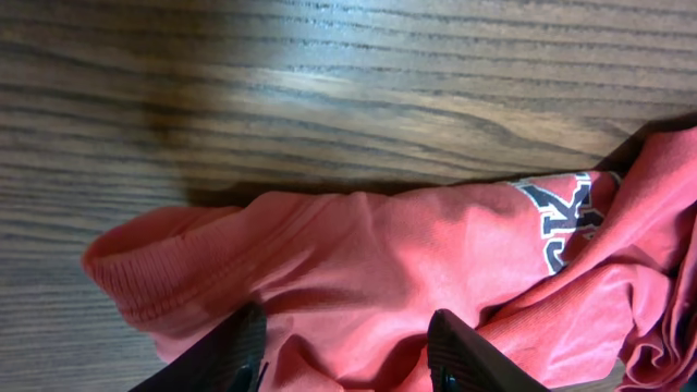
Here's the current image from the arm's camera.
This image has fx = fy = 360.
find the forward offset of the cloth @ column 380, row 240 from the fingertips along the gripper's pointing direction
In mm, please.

Roughly 24 millimetres

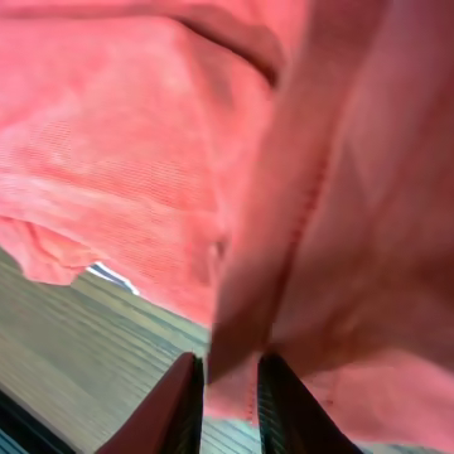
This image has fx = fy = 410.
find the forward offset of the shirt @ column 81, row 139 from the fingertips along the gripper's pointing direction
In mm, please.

Roughly 38 millimetres

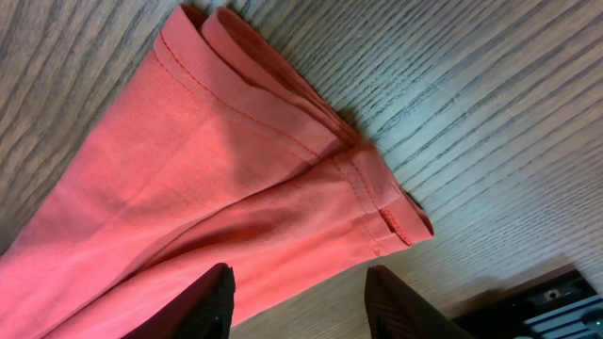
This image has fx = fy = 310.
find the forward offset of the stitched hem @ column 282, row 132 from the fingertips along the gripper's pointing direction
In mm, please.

Roughly 59 millimetres

